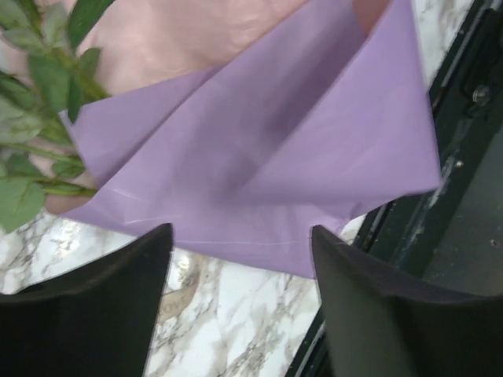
Is the fingertip distance to the broad leaf located at (21, 196) shorter than 10 cm?
No

